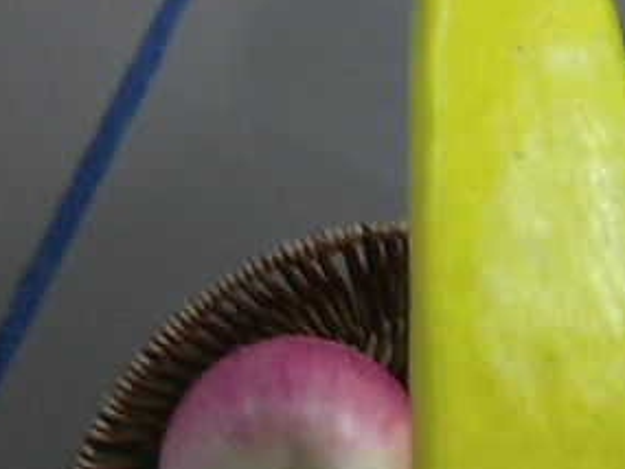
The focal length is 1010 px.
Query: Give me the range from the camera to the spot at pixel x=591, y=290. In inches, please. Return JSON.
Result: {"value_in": 5.4}
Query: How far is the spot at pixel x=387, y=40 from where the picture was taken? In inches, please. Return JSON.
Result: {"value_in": 15.1}
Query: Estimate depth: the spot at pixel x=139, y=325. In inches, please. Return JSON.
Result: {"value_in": 15.4}
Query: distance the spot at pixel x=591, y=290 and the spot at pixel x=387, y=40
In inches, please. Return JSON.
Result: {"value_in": 10.2}
